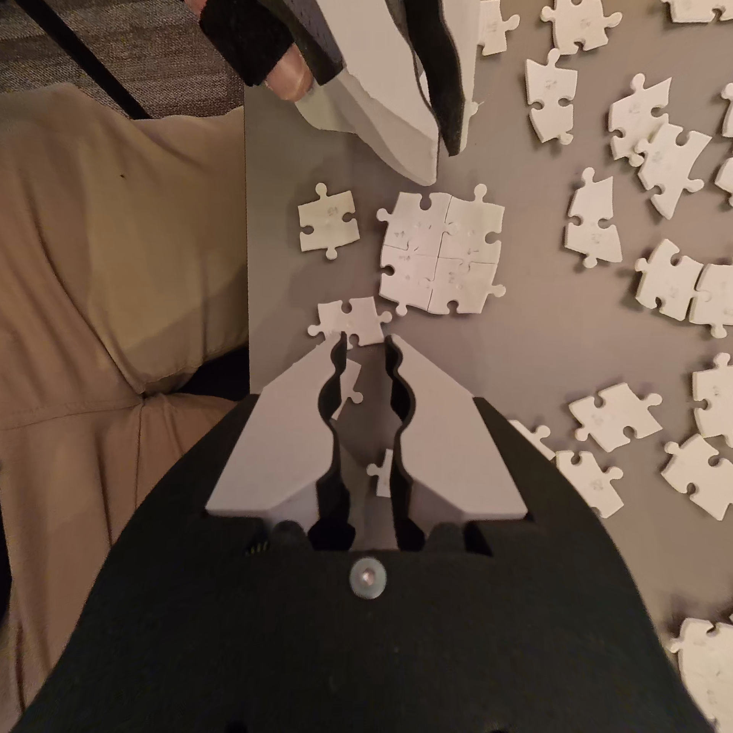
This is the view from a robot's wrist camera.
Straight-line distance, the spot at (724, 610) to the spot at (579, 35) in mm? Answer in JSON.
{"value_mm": 280}

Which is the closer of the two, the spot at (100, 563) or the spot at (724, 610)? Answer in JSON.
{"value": "spot at (724, 610)"}

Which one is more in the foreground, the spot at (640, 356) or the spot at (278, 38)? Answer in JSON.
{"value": "spot at (278, 38)"}

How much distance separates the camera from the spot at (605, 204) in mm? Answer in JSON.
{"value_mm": 147}

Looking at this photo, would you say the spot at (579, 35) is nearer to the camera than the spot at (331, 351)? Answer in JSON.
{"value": false}

